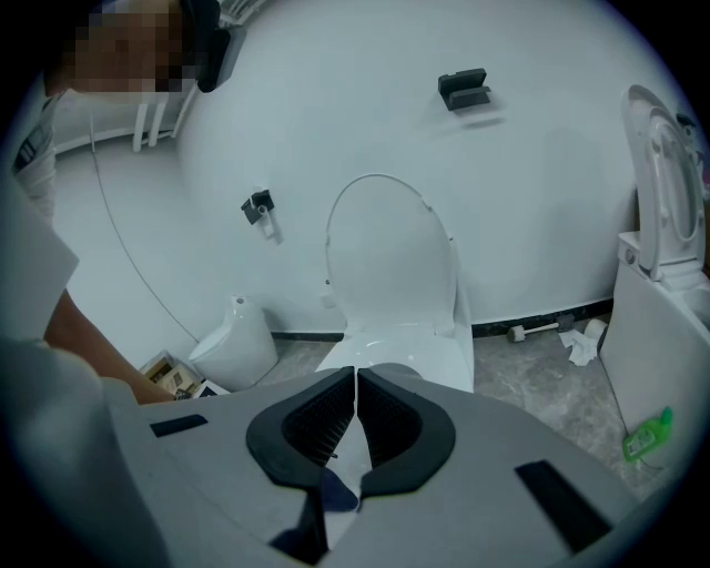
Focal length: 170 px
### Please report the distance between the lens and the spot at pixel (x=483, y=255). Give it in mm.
583 mm

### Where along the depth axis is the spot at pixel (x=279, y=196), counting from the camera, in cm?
81 cm

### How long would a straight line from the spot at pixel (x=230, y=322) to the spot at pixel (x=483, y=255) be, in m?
1.49 m

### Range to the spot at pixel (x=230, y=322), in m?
0.98 m

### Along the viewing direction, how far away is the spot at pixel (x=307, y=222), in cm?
82 cm

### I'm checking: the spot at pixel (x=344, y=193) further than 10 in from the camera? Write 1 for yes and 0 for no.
1

